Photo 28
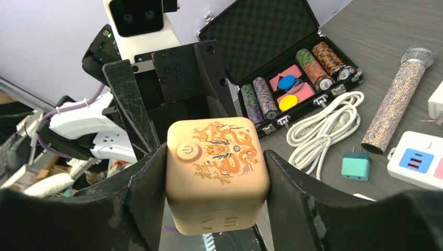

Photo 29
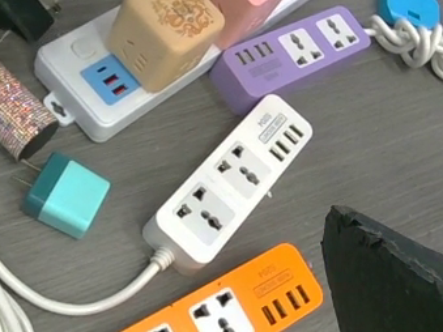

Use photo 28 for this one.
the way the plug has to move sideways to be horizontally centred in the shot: left.
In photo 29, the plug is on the left.
